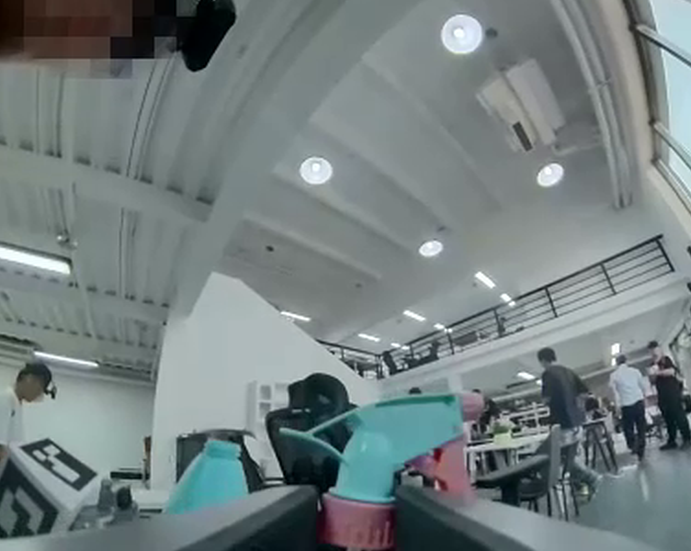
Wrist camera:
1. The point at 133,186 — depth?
roughly 1.82 m
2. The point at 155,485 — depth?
roughly 1.91 m
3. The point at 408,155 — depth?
roughly 5.11 m
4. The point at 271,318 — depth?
roughly 4.67 m
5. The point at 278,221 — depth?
roughly 6.06 m
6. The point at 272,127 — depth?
roughly 1.50 m
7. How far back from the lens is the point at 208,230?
roughly 2.05 m
